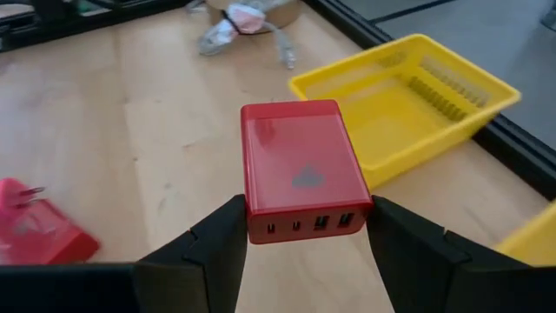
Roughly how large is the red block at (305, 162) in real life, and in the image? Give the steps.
Actual size ≈ 6.1 cm
Endpoints: (301, 101), (311, 237)
Size in the image = sqrt((311 - 301)^2 + (237 - 101)^2) = 136 px
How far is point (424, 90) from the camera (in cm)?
28.6
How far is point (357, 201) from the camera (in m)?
0.100
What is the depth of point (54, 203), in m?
0.247
